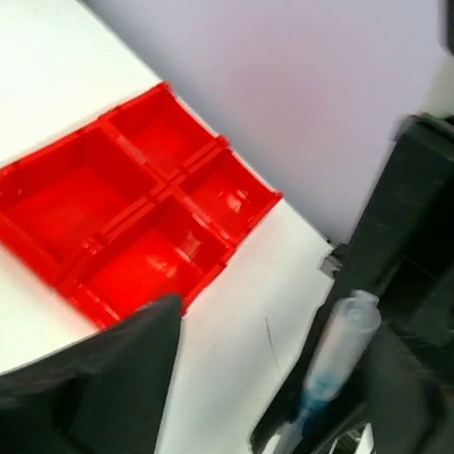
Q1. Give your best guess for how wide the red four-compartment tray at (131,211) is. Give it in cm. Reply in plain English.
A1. The red four-compartment tray at (131,211) has a width of 24.0 cm.

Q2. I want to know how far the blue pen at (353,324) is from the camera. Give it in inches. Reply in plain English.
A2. The distance between the lens and the blue pen at (353,324) is 4.9 in.

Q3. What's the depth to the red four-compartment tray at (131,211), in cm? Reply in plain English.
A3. Seen from the camera, the red four-compartment tray at (131,211) lies at a depth of 52.0 cm.

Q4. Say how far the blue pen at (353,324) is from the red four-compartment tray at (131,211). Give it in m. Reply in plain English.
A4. The estimated distance from the red four-compartment tray at (131,211) to the blue pen at (353,324) is 0.449 m.

